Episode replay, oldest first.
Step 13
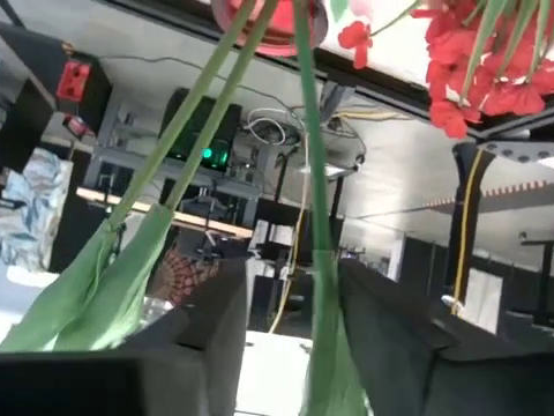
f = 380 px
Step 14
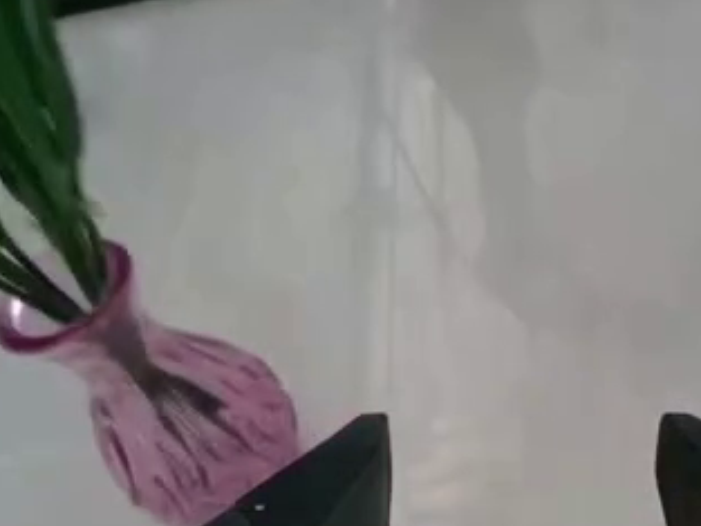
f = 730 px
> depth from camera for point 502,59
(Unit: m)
Close to 0.4 meters.
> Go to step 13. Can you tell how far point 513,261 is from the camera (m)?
Maybe 5.3 meters.
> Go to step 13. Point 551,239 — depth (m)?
Its depth is about 4.2 meters.
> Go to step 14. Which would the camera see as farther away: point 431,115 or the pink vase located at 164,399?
Point 431,115 is deeper.
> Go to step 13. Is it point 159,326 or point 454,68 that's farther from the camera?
point 454,68
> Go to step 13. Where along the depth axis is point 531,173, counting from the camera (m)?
Depth: 2.7 meters.
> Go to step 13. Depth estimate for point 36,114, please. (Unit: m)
3.3 meters, roughly.
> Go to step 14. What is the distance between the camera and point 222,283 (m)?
About 0.4 meters from the camera.
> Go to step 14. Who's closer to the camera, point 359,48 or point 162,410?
The nearer one is point 162,410.
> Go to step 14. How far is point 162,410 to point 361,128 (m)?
roughly 0.2 meters
